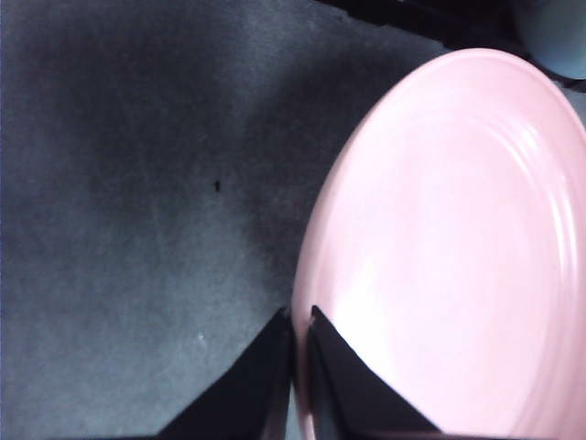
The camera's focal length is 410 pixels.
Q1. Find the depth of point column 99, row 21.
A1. About 17.8 cm.

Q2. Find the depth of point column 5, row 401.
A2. About 16.0 cm.

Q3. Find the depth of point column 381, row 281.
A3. About 13.8 cm.

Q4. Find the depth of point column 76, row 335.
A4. About 17.2 cm.

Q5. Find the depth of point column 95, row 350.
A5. About 17.5 cm.

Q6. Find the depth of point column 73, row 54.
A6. About 17.4 cm.

